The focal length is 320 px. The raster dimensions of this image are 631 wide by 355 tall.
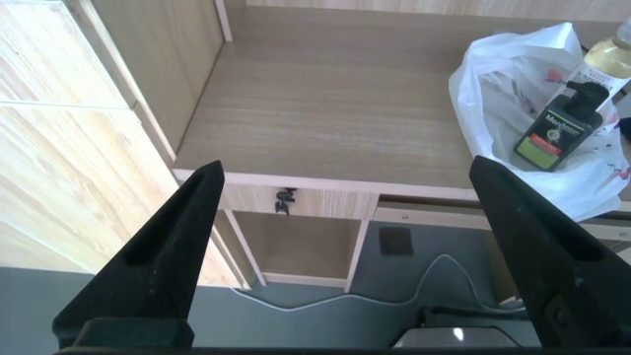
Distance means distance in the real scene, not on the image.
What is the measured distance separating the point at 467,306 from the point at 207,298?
0.84m

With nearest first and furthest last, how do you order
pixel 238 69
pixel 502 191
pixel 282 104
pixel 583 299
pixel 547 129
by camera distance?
pixel 583 299 → pixel 502 191 → pixel 547 129 → pixel 282 104 → pixel 238 69

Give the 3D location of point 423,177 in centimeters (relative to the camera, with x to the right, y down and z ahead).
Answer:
(15.7, -1.2, 48.0)

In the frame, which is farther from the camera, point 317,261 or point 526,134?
point 317,261

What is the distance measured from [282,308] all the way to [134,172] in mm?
700

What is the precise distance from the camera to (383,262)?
1.13 metres

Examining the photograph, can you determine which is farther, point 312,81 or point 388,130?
point 312,81

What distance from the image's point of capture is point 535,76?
565mm

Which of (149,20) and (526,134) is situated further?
(526,134)

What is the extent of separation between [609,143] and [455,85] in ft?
0.70

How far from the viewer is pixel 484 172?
118 millimetres

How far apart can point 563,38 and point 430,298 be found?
32.47 inches

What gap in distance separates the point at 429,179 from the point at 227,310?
2.725ft

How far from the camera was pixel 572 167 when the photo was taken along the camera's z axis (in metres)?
0.41

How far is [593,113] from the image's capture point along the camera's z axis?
0.41 m

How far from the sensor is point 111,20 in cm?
34.2

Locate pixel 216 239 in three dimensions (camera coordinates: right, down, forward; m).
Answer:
(-0.221, 0.118, 0.722)

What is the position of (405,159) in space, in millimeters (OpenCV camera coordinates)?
(135, -40, 498)

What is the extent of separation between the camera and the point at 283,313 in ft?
3.42

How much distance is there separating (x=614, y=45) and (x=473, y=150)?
19.3 cm

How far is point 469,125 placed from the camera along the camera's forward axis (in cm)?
43.4

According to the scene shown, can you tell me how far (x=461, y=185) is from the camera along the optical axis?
47.5 centimetres

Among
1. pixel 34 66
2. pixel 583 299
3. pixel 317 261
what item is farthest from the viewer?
pixel 317 261
